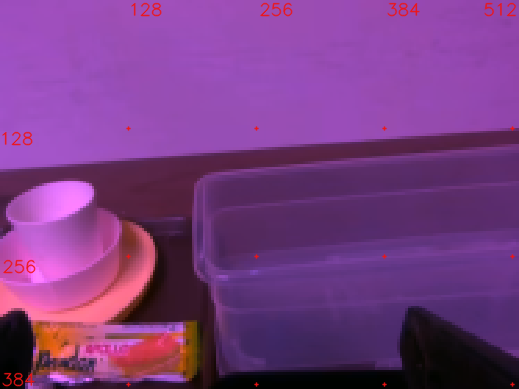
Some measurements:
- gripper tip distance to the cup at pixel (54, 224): 9.3 inches.
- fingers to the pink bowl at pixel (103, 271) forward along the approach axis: 7.9 inches.
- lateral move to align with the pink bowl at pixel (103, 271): Left: 3.7 inches.
